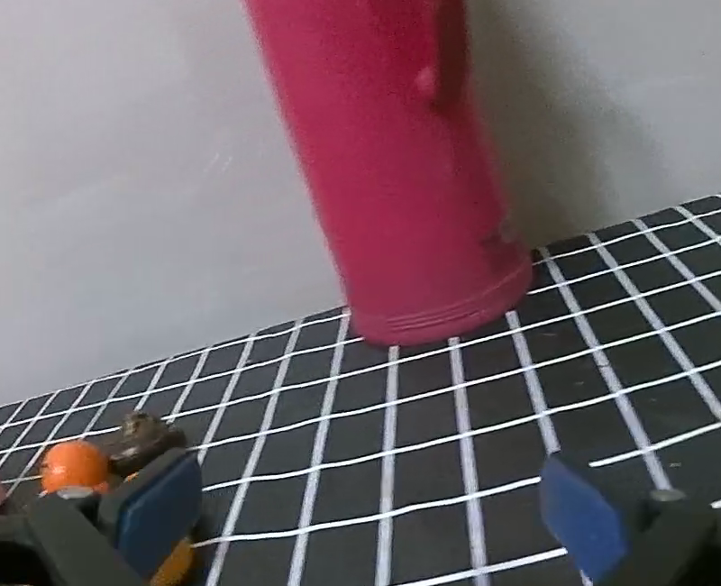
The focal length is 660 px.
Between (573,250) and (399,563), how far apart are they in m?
0.298

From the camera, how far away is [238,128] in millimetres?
502

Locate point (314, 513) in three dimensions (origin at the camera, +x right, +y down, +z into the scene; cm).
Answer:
(-2.1, 10.0, 29.3)

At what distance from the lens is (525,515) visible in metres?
0.248

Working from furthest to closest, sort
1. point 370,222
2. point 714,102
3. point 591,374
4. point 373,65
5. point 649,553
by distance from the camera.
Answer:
point 714,102
point 370,222
point 373,65
point 591,374
point 649,553

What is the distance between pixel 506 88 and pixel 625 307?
19.9 cm

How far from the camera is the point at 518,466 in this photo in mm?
277

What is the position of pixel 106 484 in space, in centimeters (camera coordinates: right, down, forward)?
(-14.1, 10.5, 34.1)

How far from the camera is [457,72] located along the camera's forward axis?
34.8cm

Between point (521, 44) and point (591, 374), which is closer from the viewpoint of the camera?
point (591, 374)

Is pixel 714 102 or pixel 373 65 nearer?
pixel 373 65

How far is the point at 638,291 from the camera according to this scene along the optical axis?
383 mm

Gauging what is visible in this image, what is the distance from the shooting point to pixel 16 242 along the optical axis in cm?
54.7

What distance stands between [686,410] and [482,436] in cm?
9.6

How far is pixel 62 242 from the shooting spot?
0.544 meters

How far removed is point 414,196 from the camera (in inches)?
15.20

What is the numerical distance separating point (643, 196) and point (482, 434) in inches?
11.39

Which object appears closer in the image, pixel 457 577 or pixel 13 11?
pixel 457 577

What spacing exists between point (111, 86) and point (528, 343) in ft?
1.232

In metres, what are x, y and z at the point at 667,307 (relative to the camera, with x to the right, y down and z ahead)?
(0.174, 0.008, 0.353)

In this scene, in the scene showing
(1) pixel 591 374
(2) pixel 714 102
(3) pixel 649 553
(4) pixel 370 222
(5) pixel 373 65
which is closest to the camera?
(3) pixel 649 553

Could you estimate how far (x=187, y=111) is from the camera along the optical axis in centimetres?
50.0

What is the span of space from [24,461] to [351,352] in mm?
256
